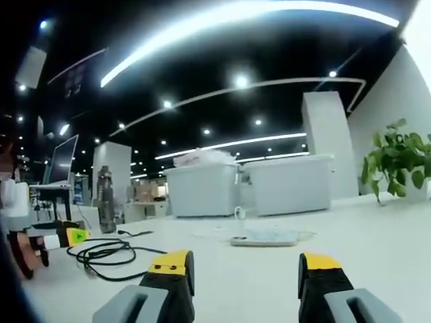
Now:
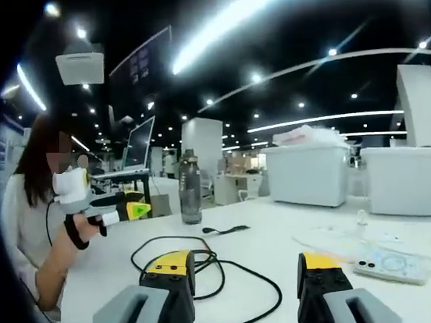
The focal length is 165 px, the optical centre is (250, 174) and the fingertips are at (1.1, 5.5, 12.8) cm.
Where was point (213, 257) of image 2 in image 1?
[127, 245]
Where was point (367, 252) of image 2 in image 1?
[244, 233]
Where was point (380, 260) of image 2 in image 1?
[253, 235]
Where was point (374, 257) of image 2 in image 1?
[248, 234]
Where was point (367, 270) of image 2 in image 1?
[241, 241]
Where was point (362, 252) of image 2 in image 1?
[240, 234]
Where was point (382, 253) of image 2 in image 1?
[256, 232]
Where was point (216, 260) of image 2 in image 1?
[130, 246]
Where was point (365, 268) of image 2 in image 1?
[239, 240]
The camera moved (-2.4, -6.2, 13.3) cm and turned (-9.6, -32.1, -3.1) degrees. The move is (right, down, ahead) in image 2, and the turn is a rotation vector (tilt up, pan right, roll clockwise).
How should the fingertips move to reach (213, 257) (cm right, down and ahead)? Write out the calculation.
Match in image 1: (127, 245)
Lens distortion: too large to triangulate
Depth: about 28.5 cm
Right of the camera: about -7.2 cm
Down from the camera: about 15.9 cm
From the fingertips = (right, down, depth) - fingertips = (-7.2, 15.9, 28.5) - (1.1, 5.5, 12.8) = (-8.3, 10.4, 15.7) cm
Between the fingers? no
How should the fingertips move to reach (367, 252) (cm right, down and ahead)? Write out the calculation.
Match in image 1: (244, 233)
Lens distortion: too large to triangulate
Depth: about 23.1 cm
Right of the camera: about 22.3 cm
Down from the camera: about 14.8 cm
From the fingertips = (right, down, depth) - fingertips = (22.3, 14.8, 23.1) - (1.1, 5.5, 12.8) = (21.2, 9.3, 10.3) cm
Between the fingers? no
